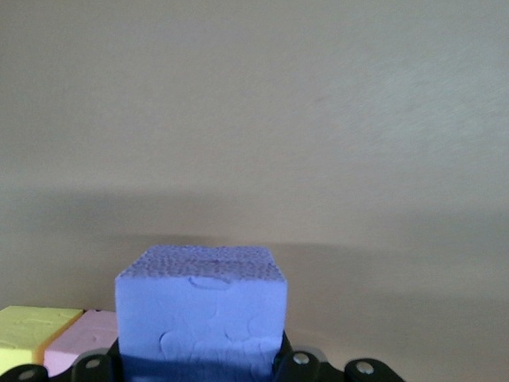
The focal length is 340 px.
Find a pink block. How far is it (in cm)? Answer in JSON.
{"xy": [95, 331], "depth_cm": 23.1}
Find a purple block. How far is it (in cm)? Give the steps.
Location: (201, 309)
Endpoints: (118, 328), (283, 328)
Span in pixels = 283 − 118 = 165 px
Real span ≈ 5.6 cm
Distance = focal length × real span ÷ span in pixels = 340 × 5.6 ÷ 165 = 11.5 cm
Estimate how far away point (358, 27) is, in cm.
22.0
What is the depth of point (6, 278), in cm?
27.2
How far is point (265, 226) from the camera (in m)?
0.243
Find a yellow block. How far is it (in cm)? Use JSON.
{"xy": [12, 338], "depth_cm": 22.3}
